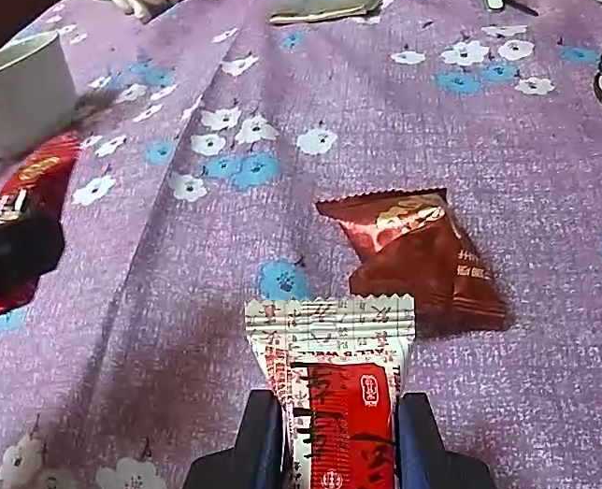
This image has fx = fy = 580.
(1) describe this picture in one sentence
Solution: a dark gripper is at a red and white wrapped packet on a purple flowery cloth, with a shiny dark red packet just behind it and more items around the edges.
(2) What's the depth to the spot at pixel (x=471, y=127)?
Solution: Looks like 10.5 inches.
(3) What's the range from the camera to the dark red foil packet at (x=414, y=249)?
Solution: About 7.4 inches.
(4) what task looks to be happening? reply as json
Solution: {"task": "picking up or placing a small wrapped packet"}
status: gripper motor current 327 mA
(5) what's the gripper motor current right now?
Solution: the gripper motor current is 327 mA.
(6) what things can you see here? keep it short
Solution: wrapped packets, a floral cloth, a whitish cup or bowl, dark gripper fingers
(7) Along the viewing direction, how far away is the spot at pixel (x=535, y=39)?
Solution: About 12.5 inches.
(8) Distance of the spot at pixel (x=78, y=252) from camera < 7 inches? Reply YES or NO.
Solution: NO
